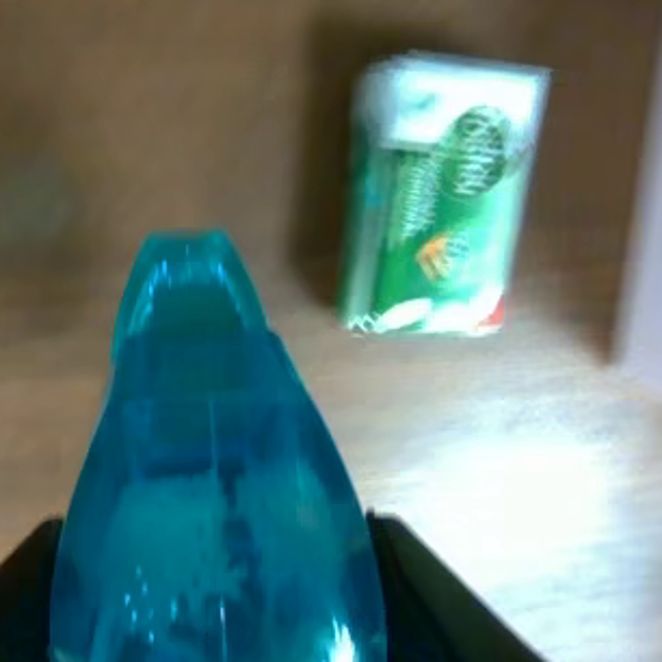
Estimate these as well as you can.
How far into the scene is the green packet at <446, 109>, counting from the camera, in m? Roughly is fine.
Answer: I'd estimate 0.22 m.
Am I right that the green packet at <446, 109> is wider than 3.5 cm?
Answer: Yes
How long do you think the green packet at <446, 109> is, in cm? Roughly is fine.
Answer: 9 cm, roughly.
